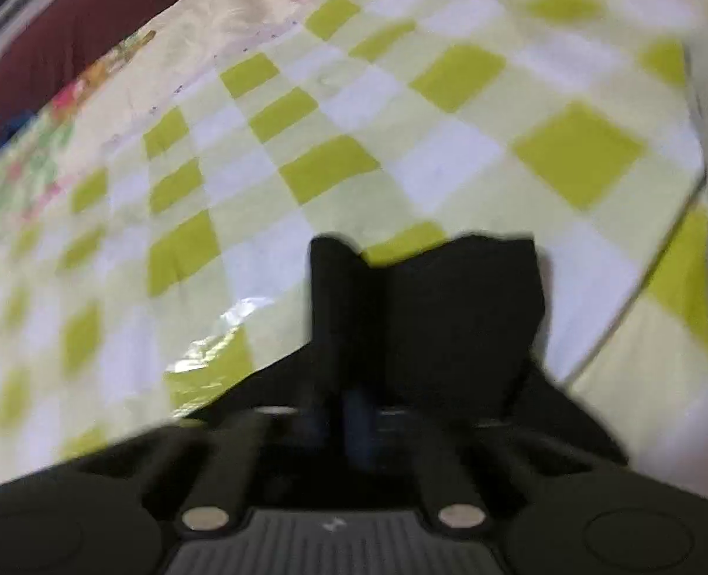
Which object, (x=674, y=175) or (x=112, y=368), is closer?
(x=674, y=175)

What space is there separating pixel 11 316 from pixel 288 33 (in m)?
0.408

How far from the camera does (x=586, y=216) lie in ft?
0.578

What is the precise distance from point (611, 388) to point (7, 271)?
543 millimetres

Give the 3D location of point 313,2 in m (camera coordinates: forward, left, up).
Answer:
(0.437, 0.044, 0.337)

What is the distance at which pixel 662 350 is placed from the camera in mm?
137

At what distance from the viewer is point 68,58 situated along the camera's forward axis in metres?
1.447

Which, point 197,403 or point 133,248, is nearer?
point 197,403

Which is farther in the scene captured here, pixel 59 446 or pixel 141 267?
pixel 141 267

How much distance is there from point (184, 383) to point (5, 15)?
249.3cm

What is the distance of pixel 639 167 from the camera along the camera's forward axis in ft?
0.567

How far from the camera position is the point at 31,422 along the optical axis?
233 mm

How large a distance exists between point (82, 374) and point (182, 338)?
0.279ft

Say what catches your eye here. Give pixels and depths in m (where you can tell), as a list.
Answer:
- green-and-white checked cover (456,127): 0.238 m
- black pants (456,316)

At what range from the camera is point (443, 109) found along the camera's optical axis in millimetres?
251

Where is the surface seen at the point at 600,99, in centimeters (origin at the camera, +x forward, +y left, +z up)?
(20.2, -14.0, 10.5)

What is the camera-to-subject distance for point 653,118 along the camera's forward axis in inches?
7.04

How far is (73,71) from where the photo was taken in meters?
1.472
